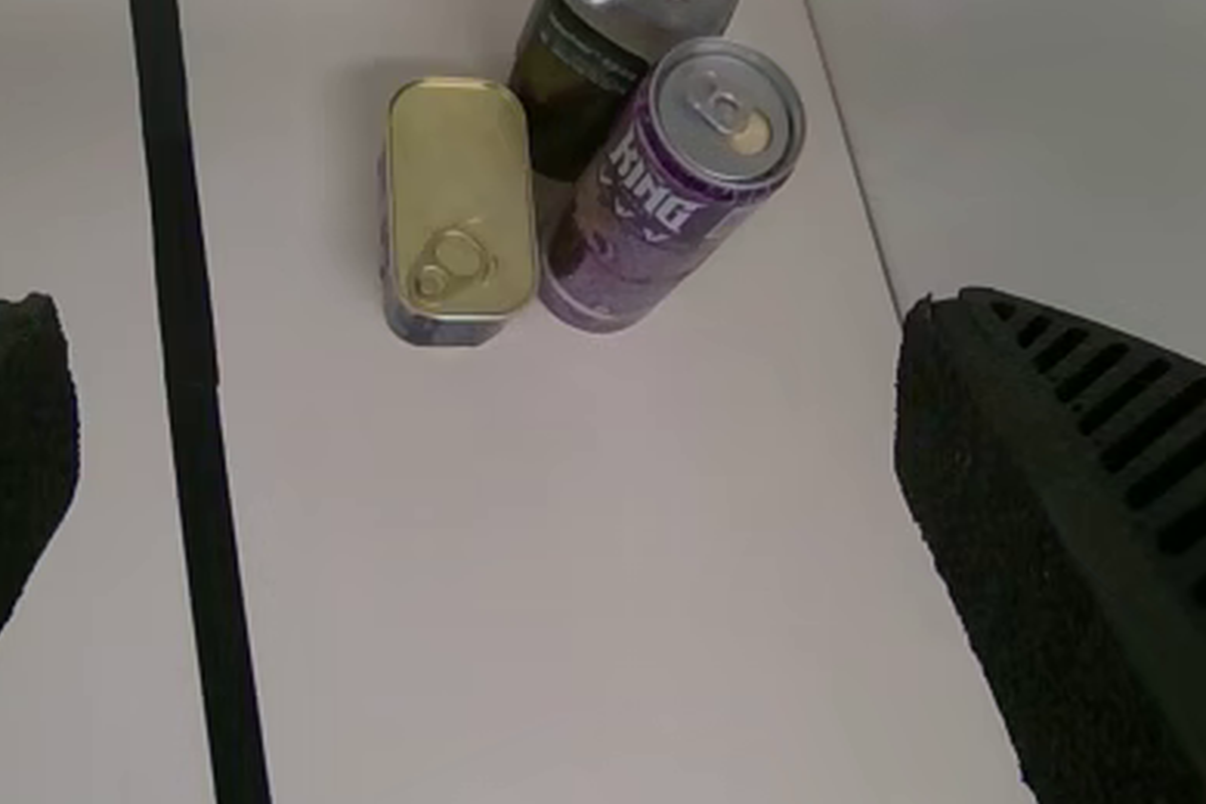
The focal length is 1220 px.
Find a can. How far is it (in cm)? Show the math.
Location: (706, 143)
Opposite edges: (606, 143), (725, 238)
Apparent span = sqrt((725 - 606)^2 + (238 - 143)^2) = 152 px
Physical span: about 5.1 cm
Depth = focal length * physical span / apparent span = 1220 * 5.1 / 152 = 40.9 cm
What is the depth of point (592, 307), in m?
0.493
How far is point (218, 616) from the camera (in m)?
0.435
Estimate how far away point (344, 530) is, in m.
0.458
